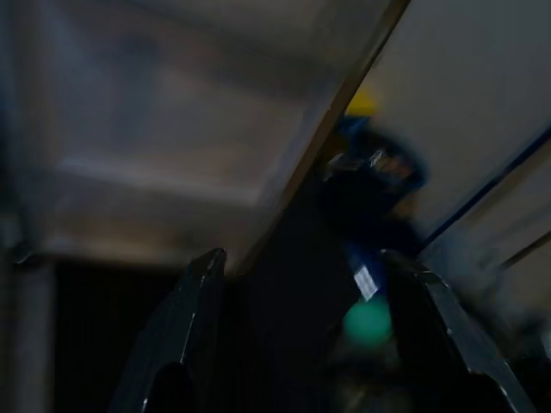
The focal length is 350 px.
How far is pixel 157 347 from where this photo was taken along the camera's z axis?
0.224 ft

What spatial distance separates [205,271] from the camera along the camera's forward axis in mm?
95

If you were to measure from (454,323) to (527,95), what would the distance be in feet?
3.819

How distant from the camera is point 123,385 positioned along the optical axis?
0.061 m

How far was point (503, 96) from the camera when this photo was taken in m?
0.970

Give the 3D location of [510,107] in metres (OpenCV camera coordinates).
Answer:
(0.665, -0.277, 0.997)

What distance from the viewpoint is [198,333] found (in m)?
0.079

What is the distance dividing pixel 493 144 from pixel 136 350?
4.075ft

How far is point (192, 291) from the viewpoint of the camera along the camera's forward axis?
3.30 inches

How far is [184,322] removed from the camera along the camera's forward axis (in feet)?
0.245

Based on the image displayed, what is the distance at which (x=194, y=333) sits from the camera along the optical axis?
0.248 feet

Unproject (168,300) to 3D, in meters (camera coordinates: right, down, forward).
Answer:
(-0.025, 0.022, 0.078)

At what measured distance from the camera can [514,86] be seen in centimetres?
95.6

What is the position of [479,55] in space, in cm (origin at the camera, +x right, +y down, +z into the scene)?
(51.4, -38.2, 89.0)
